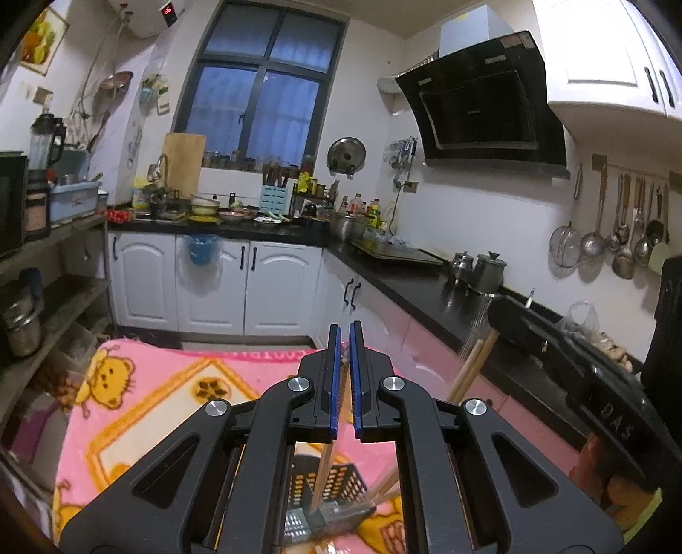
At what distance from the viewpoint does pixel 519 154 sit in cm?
82.4

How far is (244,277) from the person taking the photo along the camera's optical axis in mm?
1376

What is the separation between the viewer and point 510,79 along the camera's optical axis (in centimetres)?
65.0

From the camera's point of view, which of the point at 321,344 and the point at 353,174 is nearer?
the point at 321,344

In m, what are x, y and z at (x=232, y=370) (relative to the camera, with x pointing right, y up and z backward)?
(-0.259, -0.236, -0.559)

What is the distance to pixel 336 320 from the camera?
1.291 m

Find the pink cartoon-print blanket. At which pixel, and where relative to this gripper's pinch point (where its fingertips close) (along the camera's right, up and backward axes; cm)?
[141,384], offset (-43.3, -21.0, -27.7)

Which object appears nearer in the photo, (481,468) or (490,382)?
(481,468)

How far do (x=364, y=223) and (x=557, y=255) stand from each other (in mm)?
1070

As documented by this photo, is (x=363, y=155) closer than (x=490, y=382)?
No

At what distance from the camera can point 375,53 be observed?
1.684 metres

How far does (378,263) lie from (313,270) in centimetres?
48.9

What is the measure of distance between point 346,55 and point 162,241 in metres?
1.969

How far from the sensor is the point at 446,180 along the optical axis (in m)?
1.384

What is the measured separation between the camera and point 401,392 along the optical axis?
71 millimetres

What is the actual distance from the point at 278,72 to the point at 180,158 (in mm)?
1023

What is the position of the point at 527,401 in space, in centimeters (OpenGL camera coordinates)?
(36.5, -25.5, -37.0)

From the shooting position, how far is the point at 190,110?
1.486 metres
